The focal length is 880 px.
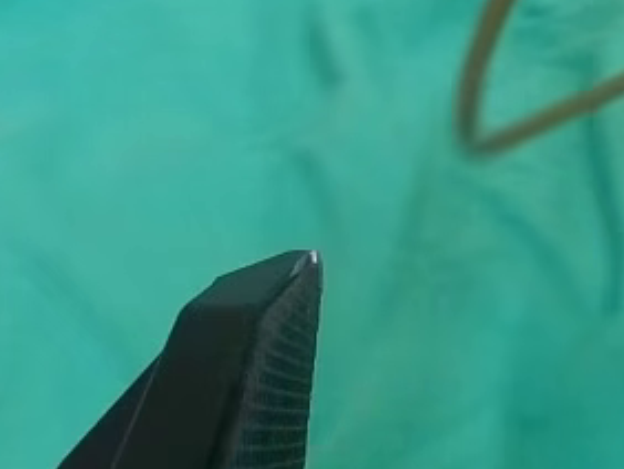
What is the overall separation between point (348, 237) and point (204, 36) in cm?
9.6

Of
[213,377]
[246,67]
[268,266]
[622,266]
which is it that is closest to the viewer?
[213,377]

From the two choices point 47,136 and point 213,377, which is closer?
point 213,377

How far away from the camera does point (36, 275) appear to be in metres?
0.22

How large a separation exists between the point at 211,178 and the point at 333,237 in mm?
40

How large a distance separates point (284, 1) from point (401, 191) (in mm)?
93

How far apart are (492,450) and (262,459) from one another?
0.11 metres

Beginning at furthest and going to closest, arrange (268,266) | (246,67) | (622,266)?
(246,67) > (622,266) > (268,266)

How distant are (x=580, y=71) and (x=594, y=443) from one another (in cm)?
11.7

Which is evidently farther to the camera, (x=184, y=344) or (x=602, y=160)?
(x=602, y=160)

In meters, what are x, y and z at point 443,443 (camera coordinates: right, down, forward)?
(0.027, 0.043, 0.181)

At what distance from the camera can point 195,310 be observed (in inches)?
3.31

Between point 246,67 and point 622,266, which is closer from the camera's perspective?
point 622,266

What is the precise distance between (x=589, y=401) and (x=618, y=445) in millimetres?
11

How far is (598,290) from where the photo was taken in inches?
7.89

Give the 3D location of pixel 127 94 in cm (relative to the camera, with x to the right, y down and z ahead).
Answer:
(-5.3, -4.1, 26.5)

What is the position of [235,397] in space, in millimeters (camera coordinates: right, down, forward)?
(-6, 13, 72)

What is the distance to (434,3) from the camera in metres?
0.28

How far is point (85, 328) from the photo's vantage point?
0.21 m

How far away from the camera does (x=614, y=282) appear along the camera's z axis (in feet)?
0.66

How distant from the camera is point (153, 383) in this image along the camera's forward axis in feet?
0.25

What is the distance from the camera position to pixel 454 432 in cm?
18.3

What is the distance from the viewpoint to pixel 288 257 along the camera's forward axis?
0.336ft
